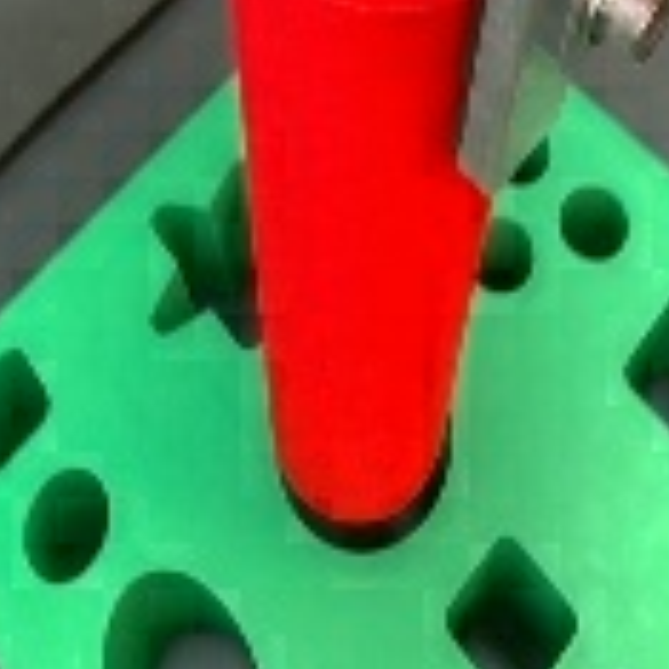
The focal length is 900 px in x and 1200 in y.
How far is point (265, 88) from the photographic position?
0.14 metres

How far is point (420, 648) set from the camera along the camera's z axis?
25.4cm

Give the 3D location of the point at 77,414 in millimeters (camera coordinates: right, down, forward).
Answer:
(-82, 19, 289)

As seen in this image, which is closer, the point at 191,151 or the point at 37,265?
the point at 191,151

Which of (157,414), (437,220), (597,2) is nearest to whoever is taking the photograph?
(597,2)

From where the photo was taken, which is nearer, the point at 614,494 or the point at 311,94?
the point at 311,94

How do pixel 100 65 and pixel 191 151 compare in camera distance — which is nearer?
pixel 191 151

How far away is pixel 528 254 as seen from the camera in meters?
0.30

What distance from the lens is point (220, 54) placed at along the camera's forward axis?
0.40 metres

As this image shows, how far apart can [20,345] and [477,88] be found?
21.3cm

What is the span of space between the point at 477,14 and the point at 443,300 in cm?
6.2

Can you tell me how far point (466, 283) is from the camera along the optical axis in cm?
18.7

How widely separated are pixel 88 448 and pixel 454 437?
0.372 ft

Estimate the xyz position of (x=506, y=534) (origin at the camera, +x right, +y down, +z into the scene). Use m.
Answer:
(0.049, 0.042, 0.263)

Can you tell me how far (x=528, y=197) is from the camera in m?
0.30

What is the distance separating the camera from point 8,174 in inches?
15.28

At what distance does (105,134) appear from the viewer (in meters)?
0.39

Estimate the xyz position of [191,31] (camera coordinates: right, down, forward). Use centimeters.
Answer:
(-6.7, -10.6, 40.7)

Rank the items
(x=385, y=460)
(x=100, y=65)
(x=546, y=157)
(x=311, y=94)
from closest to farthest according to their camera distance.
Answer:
(x=311, y=94) < (x=385, y=460) < (x=546, y=157) < (x=100, y=65)

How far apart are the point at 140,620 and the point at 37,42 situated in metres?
0.20

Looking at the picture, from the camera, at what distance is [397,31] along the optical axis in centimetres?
12.3

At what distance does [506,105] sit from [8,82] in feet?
1.02

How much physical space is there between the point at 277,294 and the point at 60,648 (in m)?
0.12
